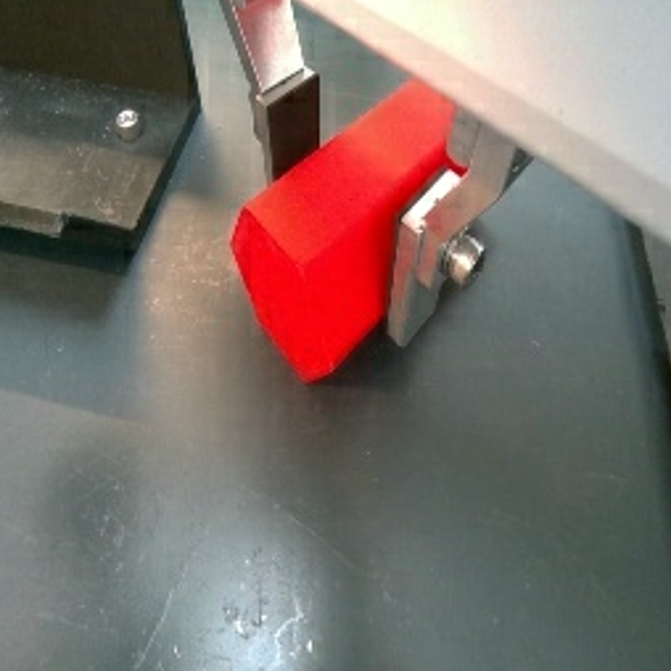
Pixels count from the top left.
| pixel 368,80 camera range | 22.8 cm |
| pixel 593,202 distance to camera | 19.1 cm |
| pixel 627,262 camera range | 17.5 cm |
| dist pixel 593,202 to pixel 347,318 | 13.4 cm |
